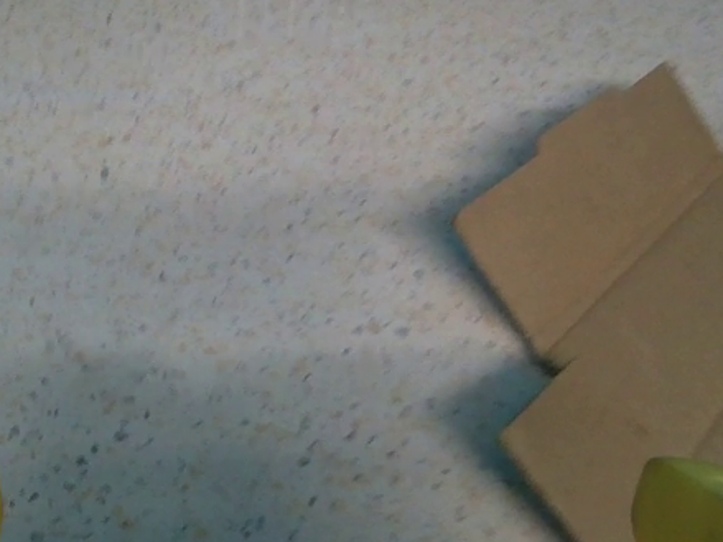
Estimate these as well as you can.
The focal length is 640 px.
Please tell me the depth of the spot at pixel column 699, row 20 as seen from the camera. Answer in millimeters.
376 mm
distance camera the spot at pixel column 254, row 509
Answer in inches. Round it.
7 in
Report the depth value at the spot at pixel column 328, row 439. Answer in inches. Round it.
7 in
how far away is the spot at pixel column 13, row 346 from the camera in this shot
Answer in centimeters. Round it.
19 cm
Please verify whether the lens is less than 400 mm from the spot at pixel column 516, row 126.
yes
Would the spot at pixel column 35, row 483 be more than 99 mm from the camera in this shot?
yes
